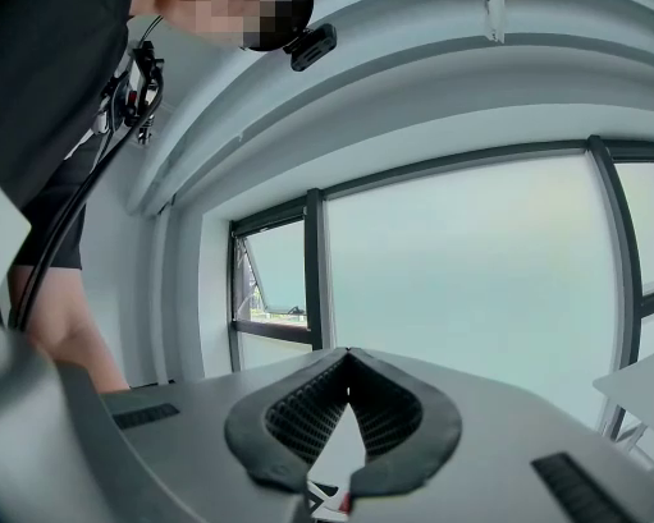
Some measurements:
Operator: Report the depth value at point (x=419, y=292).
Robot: Around 866 mm
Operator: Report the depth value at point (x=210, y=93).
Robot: Around 586 mm
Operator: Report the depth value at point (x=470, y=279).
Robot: Around 741 mm
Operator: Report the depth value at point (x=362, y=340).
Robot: Around 1007 mm
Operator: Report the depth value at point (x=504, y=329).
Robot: Around 639 mm
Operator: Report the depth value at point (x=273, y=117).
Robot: Around 816 mm
